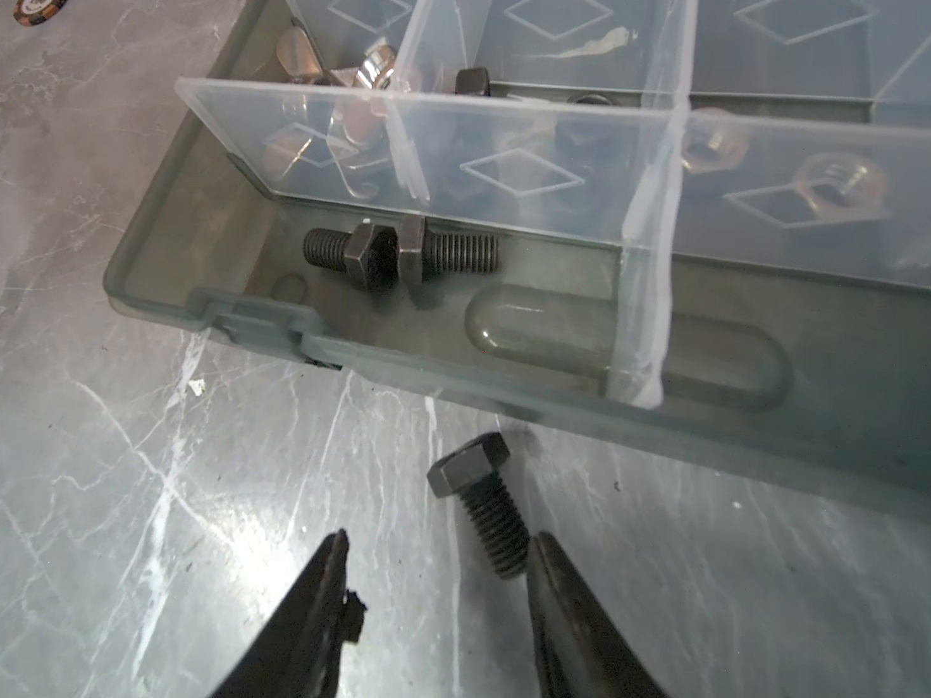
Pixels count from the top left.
If this photo were flipped left to right, would the poker chip @ x=40, y=3 appear to the left or right of the black hex-head screw @ x=462, y=475?
1) left
2) right
2
Moving sideways at a steady speed, the poker chip @ x=40, y=3 would exit the picture quickest by heading which way, right or left?
1) right
2) left
2
For which would a laser rangefinder at the camera measure a longer light flight time: the black hex-head screw @ x=462, y=475 or the poker chip @ x=40, y=3?
1) the poker chip
2) the black hex-head screw
1
To touch the poker chip @ x=40, y=3, would the camera have to travel farther than the black hex-head screw @ x=462, y=475 is from it?
1) yes
2) no
1
